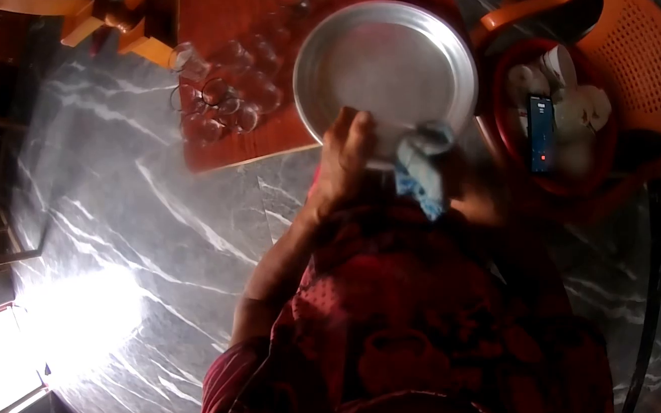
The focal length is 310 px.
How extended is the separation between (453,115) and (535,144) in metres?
0.194

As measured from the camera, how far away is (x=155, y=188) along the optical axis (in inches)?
44.07

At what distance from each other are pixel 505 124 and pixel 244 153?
51.2 cm

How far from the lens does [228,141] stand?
553mm

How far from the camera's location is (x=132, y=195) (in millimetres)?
1139

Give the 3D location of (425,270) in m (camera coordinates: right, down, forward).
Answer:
(0.099, 0.066, 0.309)

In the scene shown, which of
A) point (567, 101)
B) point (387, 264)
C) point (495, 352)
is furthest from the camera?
point (567, 101)

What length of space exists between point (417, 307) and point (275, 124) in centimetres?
41.9

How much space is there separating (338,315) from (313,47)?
0.464m

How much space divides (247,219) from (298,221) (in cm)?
71.2

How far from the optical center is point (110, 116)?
1184mm

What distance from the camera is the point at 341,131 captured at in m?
0.345

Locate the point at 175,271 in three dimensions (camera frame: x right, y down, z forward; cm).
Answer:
(-61.5, 25.0, 109.4)

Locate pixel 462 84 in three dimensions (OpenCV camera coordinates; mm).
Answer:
(224, -211, 468)

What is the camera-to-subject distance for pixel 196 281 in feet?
3.550

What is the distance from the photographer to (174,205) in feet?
3.631

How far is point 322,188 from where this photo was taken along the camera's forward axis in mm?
361

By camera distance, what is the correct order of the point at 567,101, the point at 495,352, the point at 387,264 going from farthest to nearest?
the point at 567,101 > the point at 387,264 > the point at 495,352

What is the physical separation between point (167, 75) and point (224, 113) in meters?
0.801

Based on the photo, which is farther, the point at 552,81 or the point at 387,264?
the point at 552,81

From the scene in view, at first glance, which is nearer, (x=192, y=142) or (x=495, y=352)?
(x=495, y=352)

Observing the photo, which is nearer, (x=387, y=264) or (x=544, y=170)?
(x=387, y=264)

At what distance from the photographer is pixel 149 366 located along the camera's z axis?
118.6 cm
